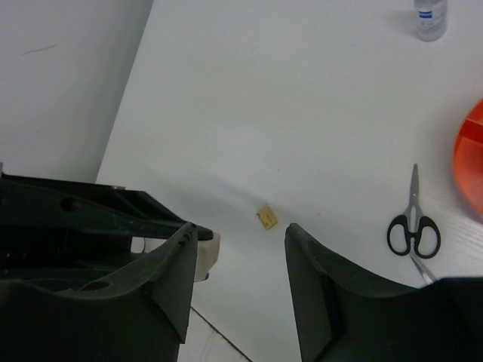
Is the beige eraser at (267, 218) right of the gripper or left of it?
right
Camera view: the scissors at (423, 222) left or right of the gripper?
right
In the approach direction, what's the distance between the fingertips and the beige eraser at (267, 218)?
0.191 meters
